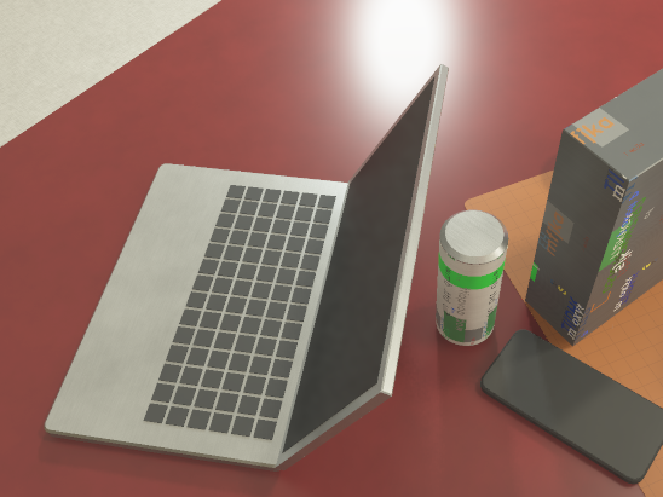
[request] Can you see whether the can at (x=470, y=276) or the surface at (x=59, y=206) is farther from the camera?
1. the surface at (x=59, y=206)
2. the can at (x=470, y=276)
[reply] 1.
[request] distance from camera to the surface at (x=376, y=411)?
1. 0.221 metres
2. 0.656 metres
3. 0.318 metres
4. 0.457 metres
[reply] 2.
[request] What's the depth to the surface at (x=238, y=225)?
1. 0.190 metres
2. 0.384 metres
3. 0.774 metres
[reply] 3.
[request] From the surface at (x=376, y=411), how far is the can at (x=470, y=276)?
1. 0.149 metres
2. 0.091 metres
3. 0.244 metres
[reply] 1.
[request] For this image, determine the depth of the surface at (x=266, y=344).
1. 0.176 metres
2. 0.349 metres
3. 0.690 metres
[reply] 3.
[request] How far is the surface at (x=503, y=496) from the surface at (x=238, y=225)?
1. 0.358 metres
2. 0.745 metres
3. 0.172 metres
4. 1.549 metres
[reply] 1.
[request] Along the viewing direction, how far away is the surface at (x=503, y=496)?
1. 0.604 metres
2. 0.874 metres
[reply] 1.
